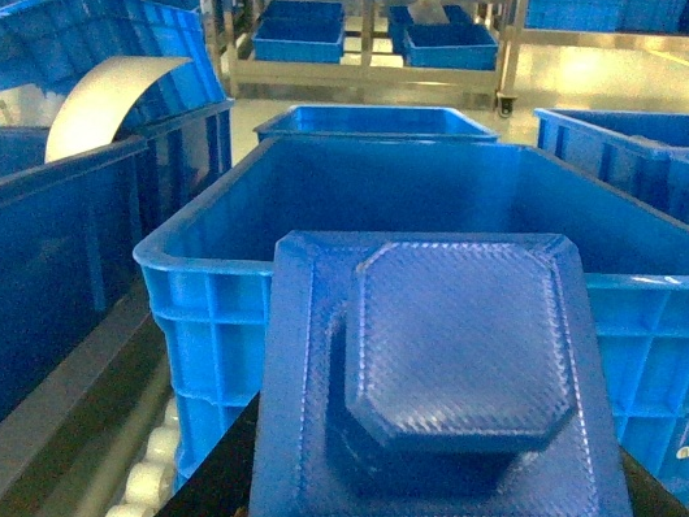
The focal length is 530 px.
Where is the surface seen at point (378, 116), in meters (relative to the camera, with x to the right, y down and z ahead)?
(0.069, -0.284, 1.054)

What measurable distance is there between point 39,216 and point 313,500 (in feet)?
1.454

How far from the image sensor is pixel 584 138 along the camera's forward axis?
824mm

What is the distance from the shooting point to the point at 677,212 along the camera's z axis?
577 mm

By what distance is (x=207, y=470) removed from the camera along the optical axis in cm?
6.8

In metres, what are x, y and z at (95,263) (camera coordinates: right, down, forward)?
(-0.240, 0.005, 0.519)

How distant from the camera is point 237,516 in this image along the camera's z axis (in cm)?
6.1

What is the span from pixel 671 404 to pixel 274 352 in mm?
279

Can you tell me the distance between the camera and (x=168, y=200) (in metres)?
0.744

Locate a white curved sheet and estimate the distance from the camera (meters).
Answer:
[104, 103], 0.577 meters

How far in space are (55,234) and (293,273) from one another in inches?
17.79

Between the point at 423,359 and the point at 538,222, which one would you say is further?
the point at 538,222

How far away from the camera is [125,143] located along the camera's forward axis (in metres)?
0.566

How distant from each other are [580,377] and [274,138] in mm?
602

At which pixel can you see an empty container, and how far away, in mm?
(462, 294), 63 mm

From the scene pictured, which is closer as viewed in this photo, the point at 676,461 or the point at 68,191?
the point at 676,461

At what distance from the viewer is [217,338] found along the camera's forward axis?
0.255 m

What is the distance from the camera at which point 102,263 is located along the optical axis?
53.6 centimetres

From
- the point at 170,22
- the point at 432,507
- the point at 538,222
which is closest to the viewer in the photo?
the point at 432,507
